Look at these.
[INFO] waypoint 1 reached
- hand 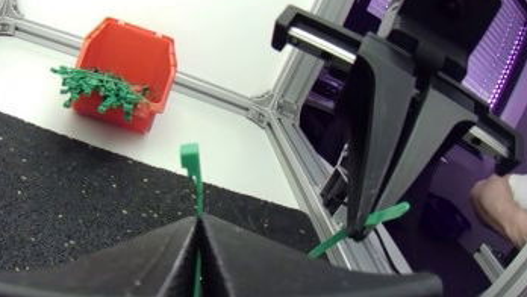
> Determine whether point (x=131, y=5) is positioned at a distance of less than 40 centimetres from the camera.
no
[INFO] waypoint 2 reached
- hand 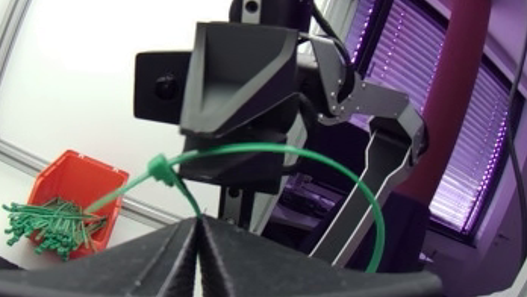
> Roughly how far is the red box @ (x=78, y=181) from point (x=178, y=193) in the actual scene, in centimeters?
25.1
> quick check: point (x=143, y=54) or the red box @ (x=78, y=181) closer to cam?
point (x=143, y=54)
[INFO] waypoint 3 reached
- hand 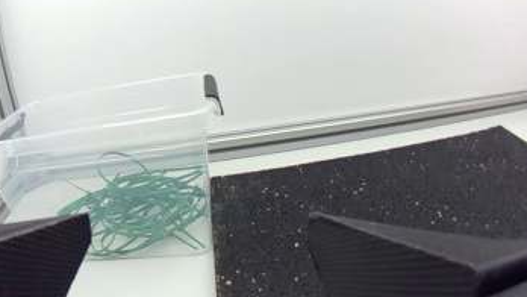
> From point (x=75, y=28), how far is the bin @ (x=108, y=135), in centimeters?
35.7
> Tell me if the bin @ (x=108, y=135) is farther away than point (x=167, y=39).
no
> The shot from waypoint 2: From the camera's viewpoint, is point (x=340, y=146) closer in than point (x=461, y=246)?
yes
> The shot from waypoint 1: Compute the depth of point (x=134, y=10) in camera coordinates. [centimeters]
68.1
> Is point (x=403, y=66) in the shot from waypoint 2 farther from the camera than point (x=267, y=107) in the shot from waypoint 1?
yes
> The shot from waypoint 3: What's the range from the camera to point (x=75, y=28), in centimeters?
51.1
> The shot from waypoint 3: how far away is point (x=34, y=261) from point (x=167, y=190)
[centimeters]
27.5
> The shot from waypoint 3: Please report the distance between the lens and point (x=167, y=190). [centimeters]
33.4
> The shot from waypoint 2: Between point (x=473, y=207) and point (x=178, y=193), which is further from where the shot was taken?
point (x=473, y=207)
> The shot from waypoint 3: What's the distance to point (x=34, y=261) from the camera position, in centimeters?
6.3
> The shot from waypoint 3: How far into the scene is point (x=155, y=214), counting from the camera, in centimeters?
34.9
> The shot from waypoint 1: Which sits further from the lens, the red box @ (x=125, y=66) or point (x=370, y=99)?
red box @ (x=125, y=66)
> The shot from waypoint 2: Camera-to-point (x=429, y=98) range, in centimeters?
230.1
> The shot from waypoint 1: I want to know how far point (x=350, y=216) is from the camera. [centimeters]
13.9
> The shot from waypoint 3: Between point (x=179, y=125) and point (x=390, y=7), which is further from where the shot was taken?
point (x=390, y=7)
